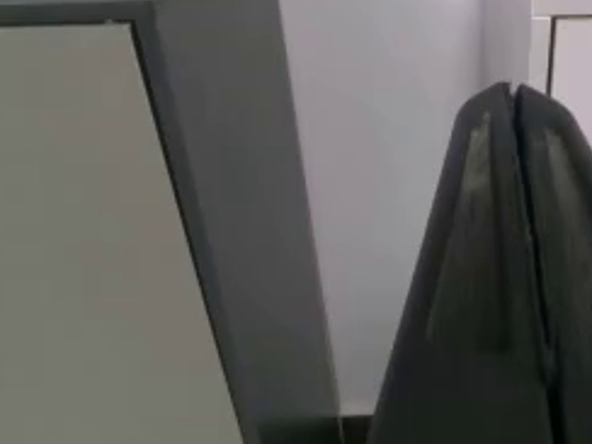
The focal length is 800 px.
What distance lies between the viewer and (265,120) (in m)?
0.67

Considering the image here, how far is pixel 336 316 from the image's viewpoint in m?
1.04

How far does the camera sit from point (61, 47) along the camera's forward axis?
42.3 centimetres

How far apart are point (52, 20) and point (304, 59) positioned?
393mm

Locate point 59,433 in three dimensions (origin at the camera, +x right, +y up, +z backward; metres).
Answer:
(-0.178, -0.161, -0.673)

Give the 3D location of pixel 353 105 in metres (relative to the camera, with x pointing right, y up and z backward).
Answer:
(0.058, 0.121, -0.815)

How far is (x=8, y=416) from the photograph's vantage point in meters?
0.66

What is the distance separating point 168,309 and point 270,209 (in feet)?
0.51

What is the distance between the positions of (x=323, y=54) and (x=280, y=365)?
0.30 m

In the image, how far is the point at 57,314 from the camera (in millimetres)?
573

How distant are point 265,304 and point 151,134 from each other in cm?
25.4

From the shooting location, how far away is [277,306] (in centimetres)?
71.7

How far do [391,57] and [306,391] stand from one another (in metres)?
0.36

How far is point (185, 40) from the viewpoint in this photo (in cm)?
45.5

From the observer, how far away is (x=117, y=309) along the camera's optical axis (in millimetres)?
562

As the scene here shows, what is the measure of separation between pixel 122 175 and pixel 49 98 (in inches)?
2.33

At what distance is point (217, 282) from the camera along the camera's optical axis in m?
0.53

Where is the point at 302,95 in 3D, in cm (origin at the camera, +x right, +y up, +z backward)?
(0.6, 12.9, -80.9)
